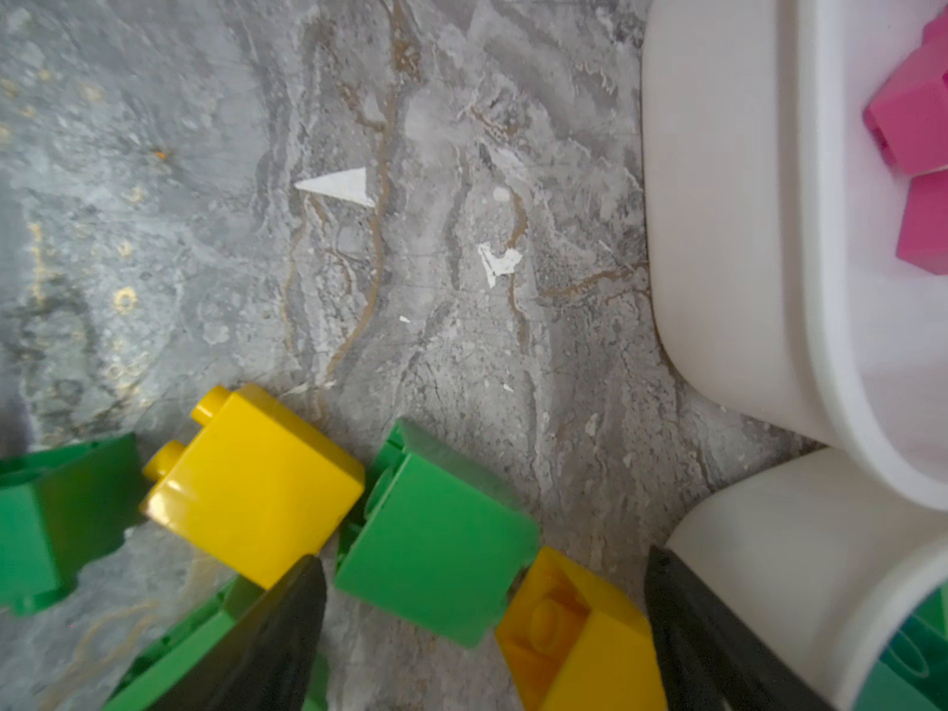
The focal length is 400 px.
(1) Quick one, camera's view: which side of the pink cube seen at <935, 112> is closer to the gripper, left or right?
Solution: left
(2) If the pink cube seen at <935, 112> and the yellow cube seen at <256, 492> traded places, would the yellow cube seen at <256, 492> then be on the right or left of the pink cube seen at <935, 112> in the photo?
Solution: right
